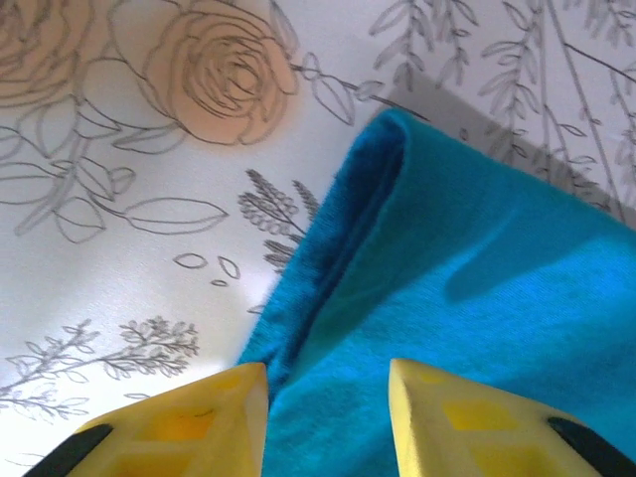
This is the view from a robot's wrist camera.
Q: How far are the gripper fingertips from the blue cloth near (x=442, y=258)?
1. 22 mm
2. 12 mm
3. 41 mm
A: 3
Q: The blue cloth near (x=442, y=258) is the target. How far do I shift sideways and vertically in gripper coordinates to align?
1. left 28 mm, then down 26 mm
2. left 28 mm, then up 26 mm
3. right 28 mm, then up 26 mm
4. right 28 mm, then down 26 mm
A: 3
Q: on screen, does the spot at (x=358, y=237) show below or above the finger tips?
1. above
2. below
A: 1
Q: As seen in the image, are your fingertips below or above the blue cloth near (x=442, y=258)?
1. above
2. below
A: 2
